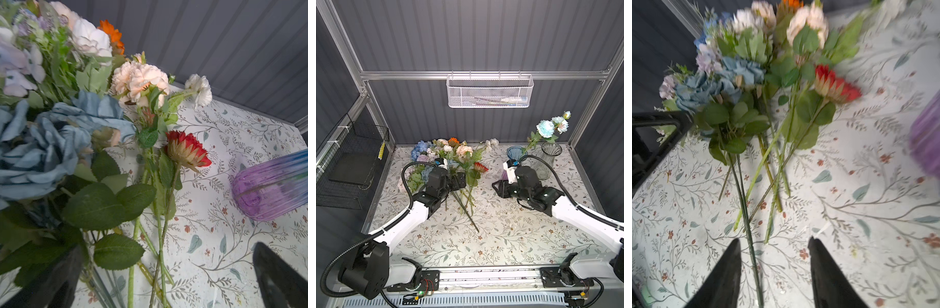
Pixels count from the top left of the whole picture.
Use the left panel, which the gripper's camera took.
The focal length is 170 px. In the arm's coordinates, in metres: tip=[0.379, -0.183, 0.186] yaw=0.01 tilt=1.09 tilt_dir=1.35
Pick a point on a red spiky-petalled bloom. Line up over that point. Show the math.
Red spiky-petalled bloom: pixel (186, 152)
Spot straight below the gripper: (124, 262)
Gap right in the picture: about 0.091 m
Gap up in the picture: about 0.154 m
Picture right, in the arm's axes = (cos(yaw), sin(yaw)) = (cos(0.01), sin(0.01)) = (1.000, 0.010)
Picture up, in the arm's axes = (-sin(yaw), cos(yaw)) = (-0.010, 1.000)
Move = gap right * picture right + gap up * picture up = 0.091 * (1.000, 0.010) + 0.154 * (-0.010, 1.000) = (0.089, 0.155) m
Target = tip + move = (0.379, -0.183) + (0.089, 0.155) = (0.468, -0.028) m
Distance to move = sqrt(0.089^2 + 0.155^2) = 0.179 m
Lined up before the move (within 0.02 m)? 0.179 >= 0.02, so no
